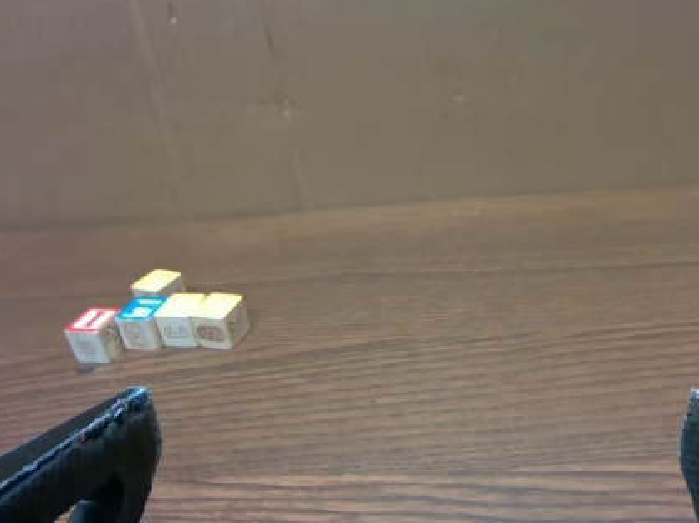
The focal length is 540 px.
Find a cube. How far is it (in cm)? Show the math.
Pixel: (92, 333)
Edge pixels: (87, 309), (99, 361)
Span in the image = √((99 − 87)² + (361 − 309)²) = 53 px
True span ≈ 4.2 cm
Distance = focal length × true span ÷ span in the image = 540 × 4.2 ÷ 53 = 42.8 cm
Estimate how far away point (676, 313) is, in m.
0.408
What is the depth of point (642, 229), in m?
0.527
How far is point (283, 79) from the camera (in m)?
0.585
